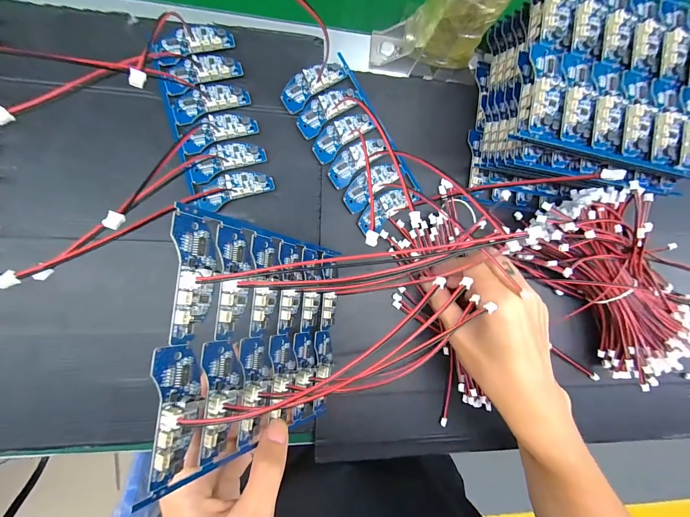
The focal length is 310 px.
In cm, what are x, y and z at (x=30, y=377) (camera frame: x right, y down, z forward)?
(-24.7, 9.4, 24.7)

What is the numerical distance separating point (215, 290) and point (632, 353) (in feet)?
1.223

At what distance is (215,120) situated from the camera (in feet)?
0.883

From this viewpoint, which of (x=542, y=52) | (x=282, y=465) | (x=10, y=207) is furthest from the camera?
(x=10, y=207)

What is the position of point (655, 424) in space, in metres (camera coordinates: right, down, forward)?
(0.341, 0.182, 0.344)

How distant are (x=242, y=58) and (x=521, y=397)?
35.9 cm

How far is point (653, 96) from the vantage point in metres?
0.239

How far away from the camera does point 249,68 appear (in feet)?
0.923

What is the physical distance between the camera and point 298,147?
28.5 cm

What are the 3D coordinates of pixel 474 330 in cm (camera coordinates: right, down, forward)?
(10.0, 5.6, 24.3)

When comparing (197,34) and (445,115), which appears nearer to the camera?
(197,34)

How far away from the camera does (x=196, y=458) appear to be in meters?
0.162

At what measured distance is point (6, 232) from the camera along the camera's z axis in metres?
0.253

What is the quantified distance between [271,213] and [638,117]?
29.5cm

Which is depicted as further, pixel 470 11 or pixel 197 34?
pixel 197 34

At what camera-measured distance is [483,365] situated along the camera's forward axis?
23.4 centimetres

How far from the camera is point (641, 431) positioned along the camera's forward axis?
34.8 centimetres

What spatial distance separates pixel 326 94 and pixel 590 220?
0.844 ft

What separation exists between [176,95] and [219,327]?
21.7cm

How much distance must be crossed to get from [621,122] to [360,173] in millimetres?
202

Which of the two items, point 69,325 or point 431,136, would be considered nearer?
point 69,325

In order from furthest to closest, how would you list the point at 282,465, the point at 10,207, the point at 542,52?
the point at 10,207 > the point at 542,52 > the point at 282,465

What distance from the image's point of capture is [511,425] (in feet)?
0.764
